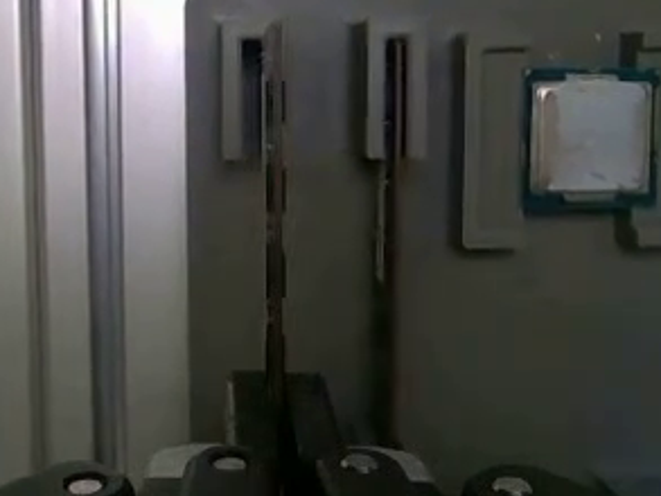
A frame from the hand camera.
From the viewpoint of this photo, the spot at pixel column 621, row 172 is 24.6 cm away.
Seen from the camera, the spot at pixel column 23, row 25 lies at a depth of 23.1 cm.
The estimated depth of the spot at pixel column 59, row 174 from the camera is 24.0 cm.
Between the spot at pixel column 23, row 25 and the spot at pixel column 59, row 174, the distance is 4.2 cm.
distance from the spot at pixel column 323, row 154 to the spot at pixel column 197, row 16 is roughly 5.0 cm
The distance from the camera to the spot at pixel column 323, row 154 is 24.1 cm.
